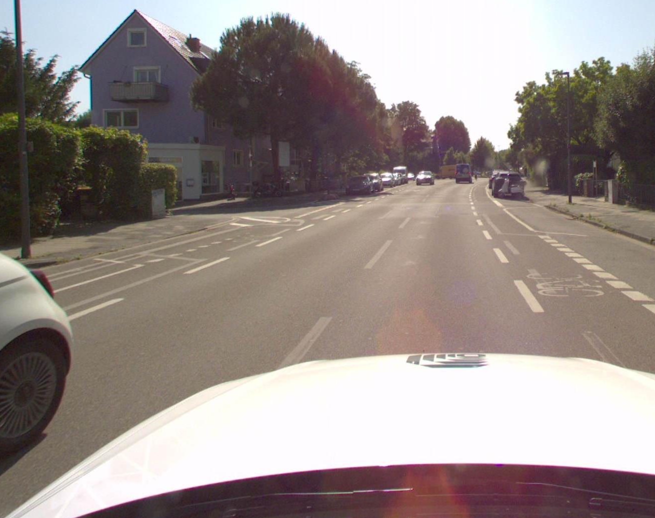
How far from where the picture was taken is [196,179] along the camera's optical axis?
33.0 metres

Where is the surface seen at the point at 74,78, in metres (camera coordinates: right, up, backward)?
(-9.27, 6.83, -19.99)

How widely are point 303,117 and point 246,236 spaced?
2117 centimetres

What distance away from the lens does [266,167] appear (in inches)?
1813

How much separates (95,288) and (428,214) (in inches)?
539

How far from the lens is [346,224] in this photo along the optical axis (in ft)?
47.8

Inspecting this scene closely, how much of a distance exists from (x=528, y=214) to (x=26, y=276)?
618 inches

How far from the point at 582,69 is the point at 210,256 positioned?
3108cm

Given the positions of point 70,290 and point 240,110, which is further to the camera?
point 240,110

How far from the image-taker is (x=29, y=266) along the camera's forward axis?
342cm

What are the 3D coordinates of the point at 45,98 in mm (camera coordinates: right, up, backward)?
(-9231, 5475, -18239)

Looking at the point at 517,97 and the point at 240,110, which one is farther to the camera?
the point at 517,97

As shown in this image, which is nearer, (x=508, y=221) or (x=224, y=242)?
(x=224, y=242)

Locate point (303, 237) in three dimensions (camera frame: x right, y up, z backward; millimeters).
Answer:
(-483, 512, -11921)

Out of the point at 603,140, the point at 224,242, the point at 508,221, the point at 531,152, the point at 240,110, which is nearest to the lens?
the point at 224,242

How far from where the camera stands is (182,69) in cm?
3500

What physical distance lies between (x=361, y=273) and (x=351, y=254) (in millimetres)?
1798

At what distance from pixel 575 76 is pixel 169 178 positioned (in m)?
26.6

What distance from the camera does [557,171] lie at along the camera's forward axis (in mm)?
31481

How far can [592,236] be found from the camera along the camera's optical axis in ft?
34.1

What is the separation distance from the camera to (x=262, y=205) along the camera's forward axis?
2682 centimetres

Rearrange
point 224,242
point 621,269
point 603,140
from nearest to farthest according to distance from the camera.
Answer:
1. point 621,269
2. point 224,242
3. point 603,140

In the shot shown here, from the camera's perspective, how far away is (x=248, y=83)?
1226 inches
